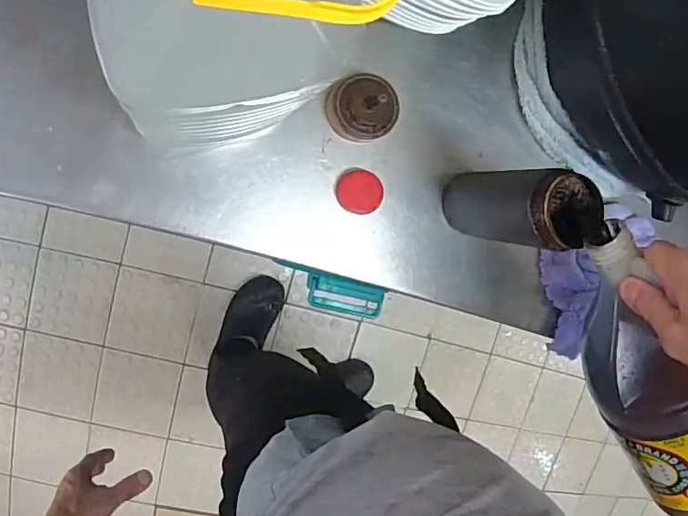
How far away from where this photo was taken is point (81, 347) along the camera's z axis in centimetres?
122.8

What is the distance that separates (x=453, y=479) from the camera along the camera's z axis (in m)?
0.366

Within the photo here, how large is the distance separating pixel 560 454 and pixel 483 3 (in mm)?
1659

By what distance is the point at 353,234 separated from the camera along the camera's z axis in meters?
0.512

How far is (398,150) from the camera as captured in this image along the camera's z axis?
51.6 centimetres

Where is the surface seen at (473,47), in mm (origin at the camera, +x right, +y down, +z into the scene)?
(127, -213, 524)

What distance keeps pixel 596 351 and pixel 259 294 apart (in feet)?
3.115

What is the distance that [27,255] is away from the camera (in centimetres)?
117.7

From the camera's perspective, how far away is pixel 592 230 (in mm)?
389

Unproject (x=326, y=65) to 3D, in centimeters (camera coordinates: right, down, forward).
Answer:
(-1.5, -17.3, 48.4)

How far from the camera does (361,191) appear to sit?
1.638 feet

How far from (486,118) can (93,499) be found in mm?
596

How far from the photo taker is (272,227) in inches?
19.47

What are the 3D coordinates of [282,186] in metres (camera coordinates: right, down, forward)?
(-0.053, -0.063, 0.490)

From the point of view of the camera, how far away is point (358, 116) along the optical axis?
0.478 m

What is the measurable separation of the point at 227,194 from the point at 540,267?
325mm
